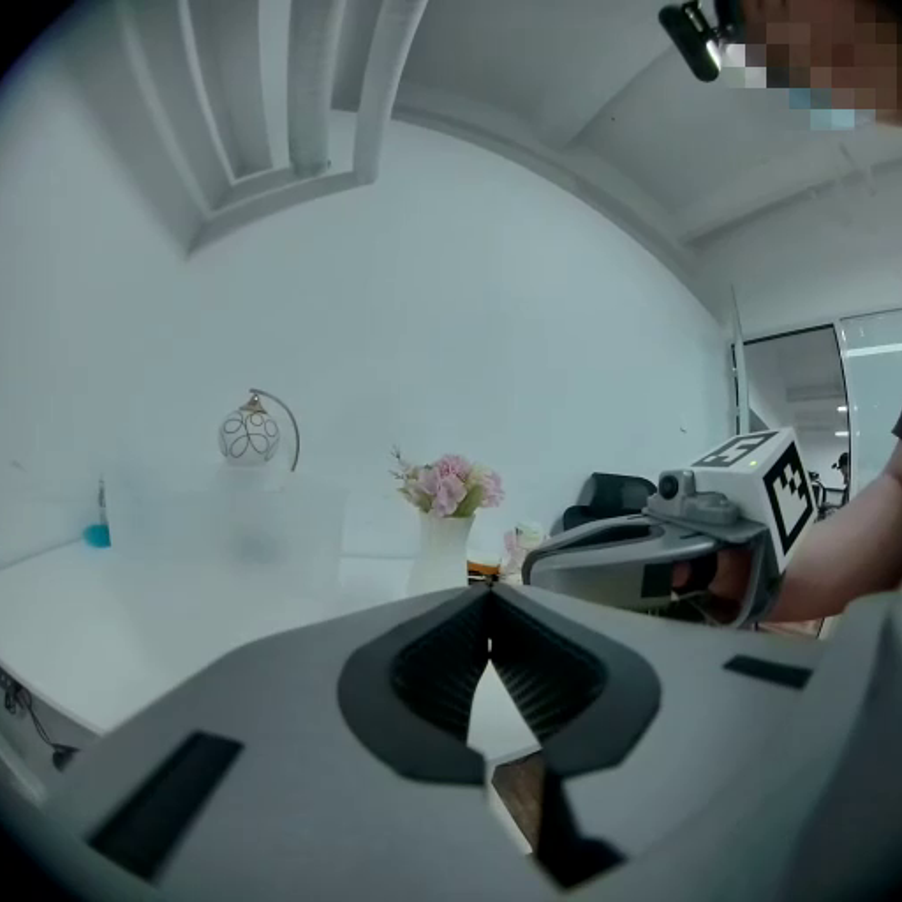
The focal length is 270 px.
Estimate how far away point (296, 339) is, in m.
0.60
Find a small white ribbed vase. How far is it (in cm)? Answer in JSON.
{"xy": [441, 562], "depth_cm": 32.1}
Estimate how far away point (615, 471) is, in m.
1.08
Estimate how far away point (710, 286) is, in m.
1.75
